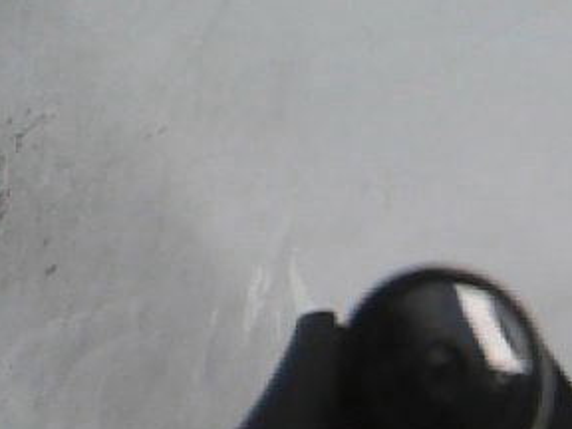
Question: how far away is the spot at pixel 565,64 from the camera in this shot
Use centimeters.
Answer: Around 22.0cm

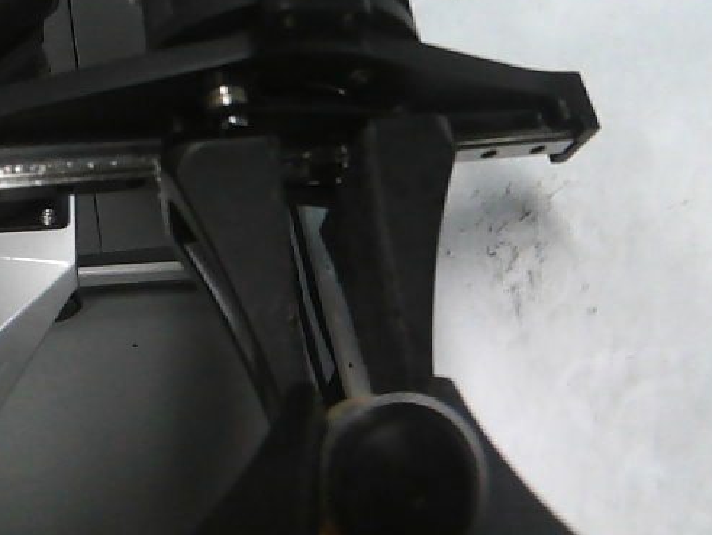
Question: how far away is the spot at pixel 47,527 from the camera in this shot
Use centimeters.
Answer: Around 113.6cm

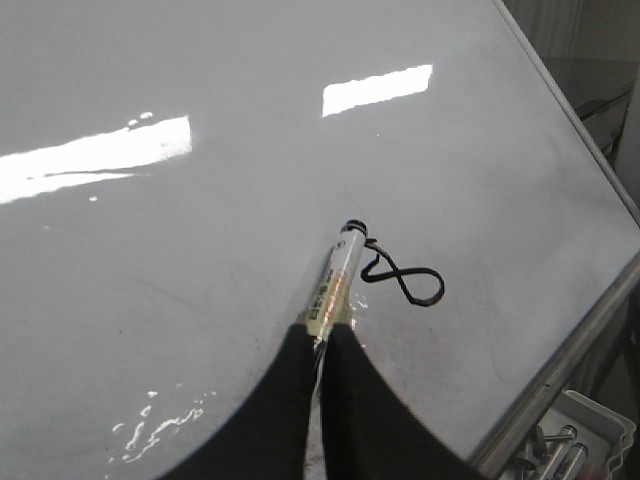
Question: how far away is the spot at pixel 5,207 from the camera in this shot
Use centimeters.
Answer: Around 20.0cm

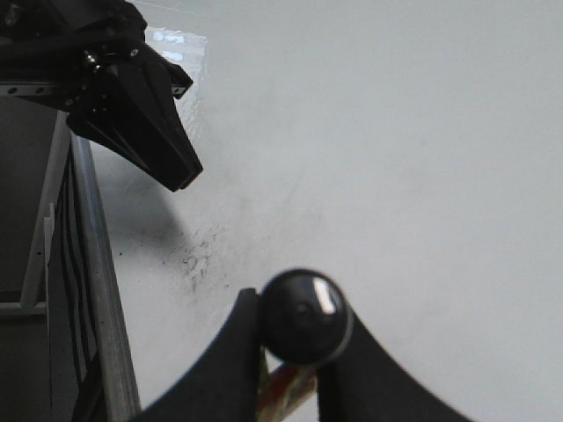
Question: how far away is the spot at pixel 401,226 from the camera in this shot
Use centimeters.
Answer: Around 27.1cm

